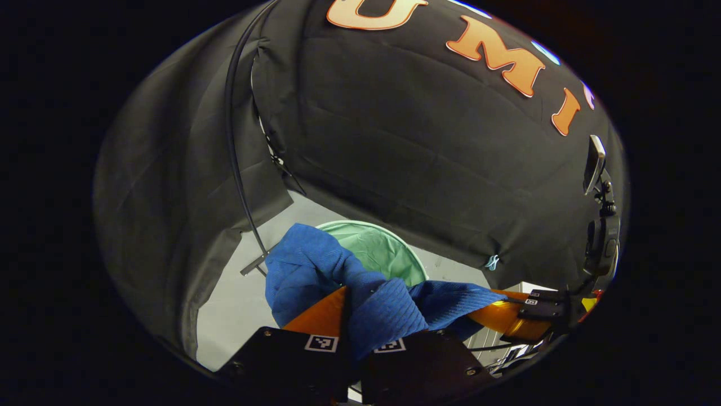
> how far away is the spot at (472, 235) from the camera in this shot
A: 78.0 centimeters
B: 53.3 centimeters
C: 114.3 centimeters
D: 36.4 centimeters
A
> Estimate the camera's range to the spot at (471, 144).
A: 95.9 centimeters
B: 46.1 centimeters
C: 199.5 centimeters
B
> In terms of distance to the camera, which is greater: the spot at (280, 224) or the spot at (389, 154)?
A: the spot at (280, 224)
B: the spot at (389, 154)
A
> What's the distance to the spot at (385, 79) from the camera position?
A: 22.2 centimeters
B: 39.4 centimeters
B
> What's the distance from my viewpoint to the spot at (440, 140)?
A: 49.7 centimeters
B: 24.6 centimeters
A
